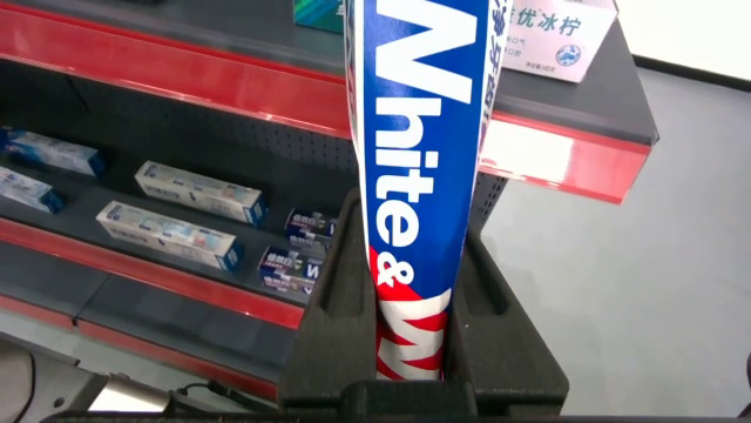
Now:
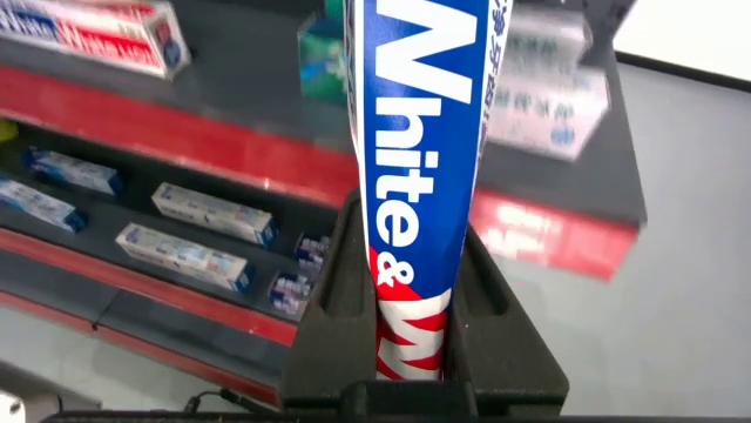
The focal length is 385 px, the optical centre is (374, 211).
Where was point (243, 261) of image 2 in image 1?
[231, 237]
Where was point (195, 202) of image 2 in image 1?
[180, 180]
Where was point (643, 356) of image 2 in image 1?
[636, 342]
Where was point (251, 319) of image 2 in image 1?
[240, 297]
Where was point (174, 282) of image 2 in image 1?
[158, 262]
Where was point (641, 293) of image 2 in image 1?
[632, 280]
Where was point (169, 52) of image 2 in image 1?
out of view
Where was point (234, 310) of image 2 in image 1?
[222, 289]
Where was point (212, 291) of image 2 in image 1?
[199, 270]
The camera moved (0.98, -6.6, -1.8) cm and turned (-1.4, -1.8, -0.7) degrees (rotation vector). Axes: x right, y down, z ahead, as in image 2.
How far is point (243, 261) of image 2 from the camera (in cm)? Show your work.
Same point in image 1: (231, 237)
Lens distortion: small
With the camera's turn undone = (231, 237) rotated by (1.4, 1.8, 0.7) degrees = (245, 226)
Parallax in y = 226 - 261 = -35 px
Pixels from centre = 226 - 211 = 15 px
Depth = (focal length · move down - pixels from centre · move ahead) / parallax = (385 · (-6.6) - 15 · (-1.8)) / (-35) = (-2541 - (-27)) / (-35) = -2514 / (-35) = 71.8 cm
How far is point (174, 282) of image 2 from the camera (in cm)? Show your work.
Same point in image 1: (158, 262)
Lens distortion: small
With the camera's turn undone = (158, 262) rotated by (1.4, 1.8, 0.7) degrees = (174, 249)
Parallax in y = 249 - 282 = -33 px
Pixels from centre = 249 - 211 = 38 px
Depth = (focal length · move down - pixels from centre · move ahead) / parallax = (385 · (-6.6) - 38 · (-1.8)) / (-33) = (-2541 - (-68.4)) / (-33) = -2472.6 / (-33) = 74.9 cm
